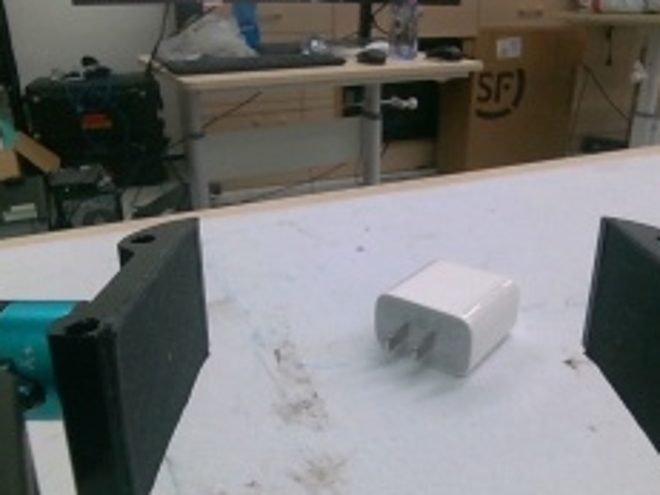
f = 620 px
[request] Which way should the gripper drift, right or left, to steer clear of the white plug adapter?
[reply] left
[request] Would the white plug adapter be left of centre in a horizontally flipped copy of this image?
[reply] yes
